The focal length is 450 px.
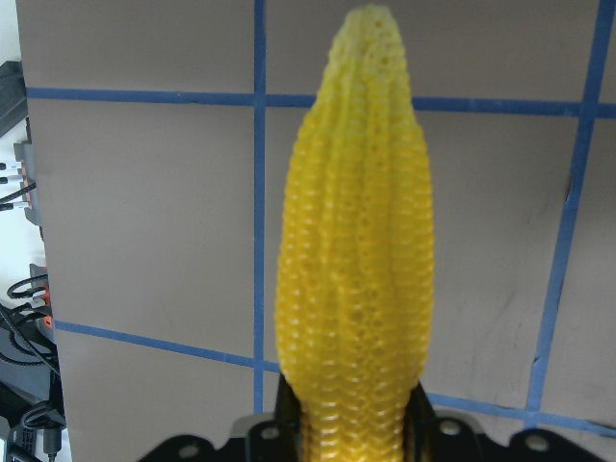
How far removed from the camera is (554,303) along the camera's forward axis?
33.4 centimetres

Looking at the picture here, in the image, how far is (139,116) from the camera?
1.281 ft

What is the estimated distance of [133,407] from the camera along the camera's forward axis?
1.560 ft

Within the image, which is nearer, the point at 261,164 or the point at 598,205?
the point at 598,205

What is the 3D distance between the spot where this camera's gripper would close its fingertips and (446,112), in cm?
23.4

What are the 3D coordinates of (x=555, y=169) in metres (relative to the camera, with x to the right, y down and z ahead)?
(0.171, -0.042, 0.313)

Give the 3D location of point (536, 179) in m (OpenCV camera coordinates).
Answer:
(0.160, -0.036, 0.318)

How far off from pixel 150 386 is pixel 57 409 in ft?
0.644

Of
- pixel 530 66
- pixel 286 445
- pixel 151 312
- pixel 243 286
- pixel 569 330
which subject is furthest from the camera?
pixel 151 312

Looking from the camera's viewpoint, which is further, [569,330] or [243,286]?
[243,286]

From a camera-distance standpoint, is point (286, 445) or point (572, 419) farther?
point (572, 419)

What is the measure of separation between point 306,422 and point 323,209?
5.7cm

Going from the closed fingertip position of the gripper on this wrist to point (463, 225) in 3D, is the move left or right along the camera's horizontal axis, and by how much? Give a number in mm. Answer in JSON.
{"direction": "right", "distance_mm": 103}

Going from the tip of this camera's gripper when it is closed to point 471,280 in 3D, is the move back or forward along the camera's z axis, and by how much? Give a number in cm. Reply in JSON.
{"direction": "forward", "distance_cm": 18.6}

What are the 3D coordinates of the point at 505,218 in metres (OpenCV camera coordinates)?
(0.143, -0.009, 0.329)

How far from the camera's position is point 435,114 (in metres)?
0.325

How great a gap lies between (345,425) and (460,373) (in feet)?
0.932

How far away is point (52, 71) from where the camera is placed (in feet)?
1.323

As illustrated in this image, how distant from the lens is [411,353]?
0.385 feet

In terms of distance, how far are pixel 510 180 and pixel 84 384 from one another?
0.474 meters

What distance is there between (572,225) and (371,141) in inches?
10.59

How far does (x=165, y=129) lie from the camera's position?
38.7cm

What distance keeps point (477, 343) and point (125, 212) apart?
1.090ft

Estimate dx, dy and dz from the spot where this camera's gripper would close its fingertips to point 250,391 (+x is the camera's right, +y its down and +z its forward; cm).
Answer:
(-7.1, 9.7, 26.8)

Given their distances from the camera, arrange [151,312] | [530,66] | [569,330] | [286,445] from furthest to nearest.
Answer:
[151,312], [569,330], [530,66], [286,445]

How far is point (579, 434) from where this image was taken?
35.2 centimetres

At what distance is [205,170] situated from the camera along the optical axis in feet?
1.266
